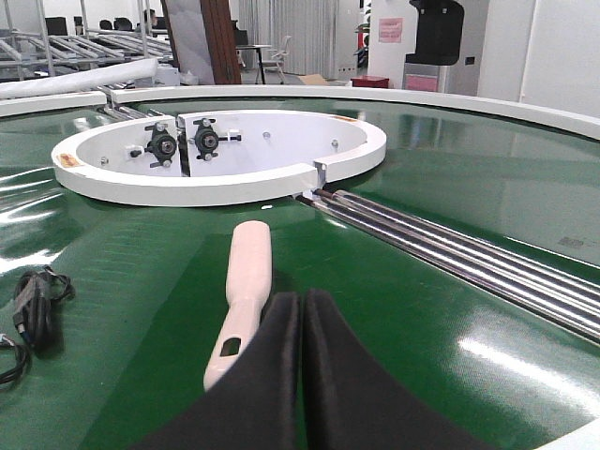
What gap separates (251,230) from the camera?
46.1 cm

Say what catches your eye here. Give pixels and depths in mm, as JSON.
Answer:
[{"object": "broom", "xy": [246, 282], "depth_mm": 368}]

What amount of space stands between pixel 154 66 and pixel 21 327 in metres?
1.757

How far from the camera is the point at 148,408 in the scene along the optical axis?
1.077 feet

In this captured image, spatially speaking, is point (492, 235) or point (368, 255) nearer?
point (368, 255)

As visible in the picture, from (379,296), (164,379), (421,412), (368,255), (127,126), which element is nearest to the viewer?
(421,412)

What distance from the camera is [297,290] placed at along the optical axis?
0.469 meters

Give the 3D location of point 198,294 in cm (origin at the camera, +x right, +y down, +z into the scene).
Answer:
(-10.1, 8.3, 46.2)

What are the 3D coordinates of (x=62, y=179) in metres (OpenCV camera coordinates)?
(-0.376, -0.050, 0.742)

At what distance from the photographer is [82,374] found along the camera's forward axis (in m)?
0.360

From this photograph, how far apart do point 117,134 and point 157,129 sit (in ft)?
0.347

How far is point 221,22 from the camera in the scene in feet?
6.725

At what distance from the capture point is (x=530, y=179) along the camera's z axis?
0.797 meters

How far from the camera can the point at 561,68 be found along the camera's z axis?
321.7 centimetres

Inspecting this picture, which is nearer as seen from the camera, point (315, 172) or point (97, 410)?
point (97, 410)

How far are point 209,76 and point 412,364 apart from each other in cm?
201.1

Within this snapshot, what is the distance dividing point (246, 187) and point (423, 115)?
2.825 ft

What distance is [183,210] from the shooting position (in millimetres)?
662
